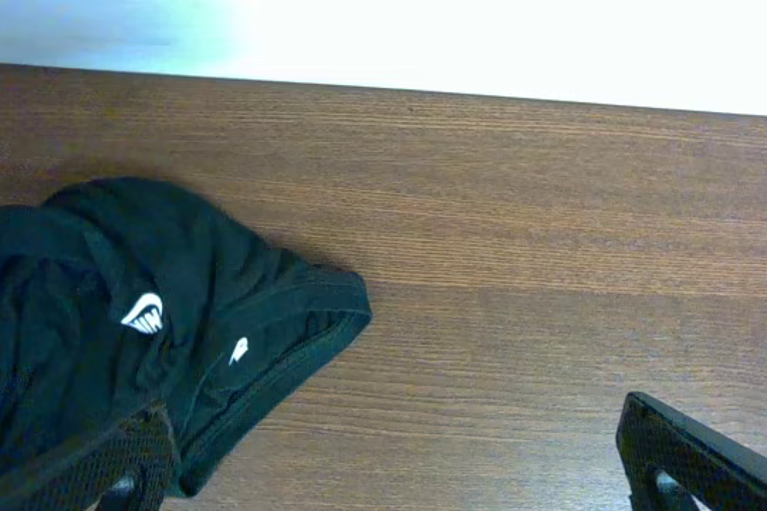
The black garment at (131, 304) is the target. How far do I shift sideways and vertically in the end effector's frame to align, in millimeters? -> It's 166 millimeters left and 80 millimeters down in the gripper's frame.
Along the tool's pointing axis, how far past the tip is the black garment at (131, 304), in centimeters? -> Approximately 17.1 centimeters.
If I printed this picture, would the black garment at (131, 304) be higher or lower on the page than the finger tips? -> In the picture, the black garment at (131, 304) appears higher than the finger tips.
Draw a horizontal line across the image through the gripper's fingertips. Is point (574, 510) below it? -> Yes.
